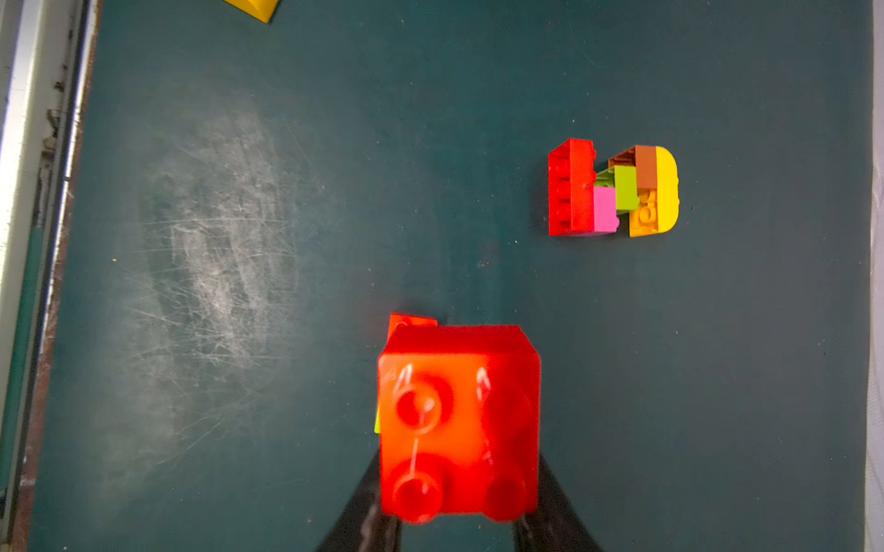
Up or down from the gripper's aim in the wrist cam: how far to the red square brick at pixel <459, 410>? Up 1.3 inches.
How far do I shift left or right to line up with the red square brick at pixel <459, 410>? Right 0.1 inches.
